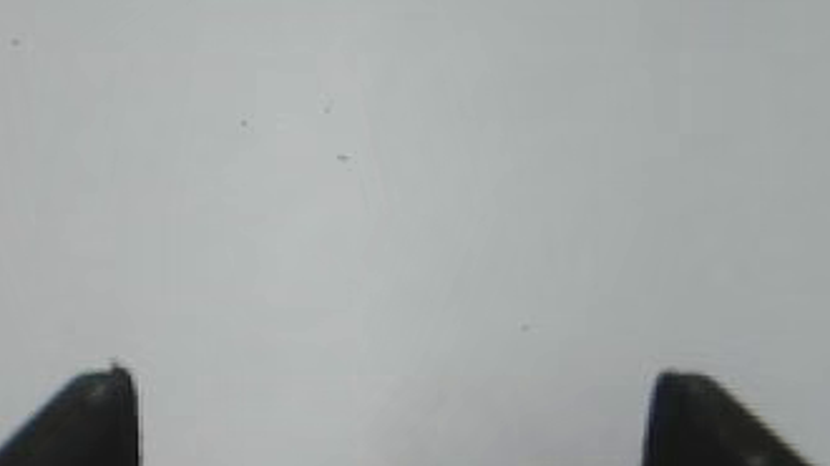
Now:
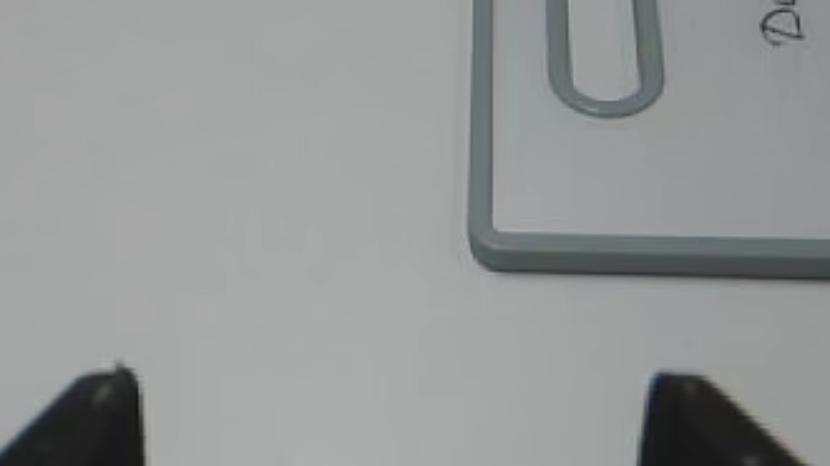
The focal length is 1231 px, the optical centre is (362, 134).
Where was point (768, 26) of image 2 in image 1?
out of view
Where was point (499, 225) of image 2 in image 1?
out of view
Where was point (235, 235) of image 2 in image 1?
out of view
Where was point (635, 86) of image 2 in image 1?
out of view
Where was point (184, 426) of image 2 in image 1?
[138, 95]
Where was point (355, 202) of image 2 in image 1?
out of view
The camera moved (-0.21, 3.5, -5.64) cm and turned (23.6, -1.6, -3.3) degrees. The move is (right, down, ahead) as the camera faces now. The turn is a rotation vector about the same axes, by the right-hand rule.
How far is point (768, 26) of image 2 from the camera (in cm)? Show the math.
Match in image 1: out of view, so can't triangulate
Estimated depth ≈ 45.2 cm
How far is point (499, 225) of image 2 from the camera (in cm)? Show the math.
Match in image 1: out of view, so can't triangulate
Estimated depth ≈ 40.5 cm
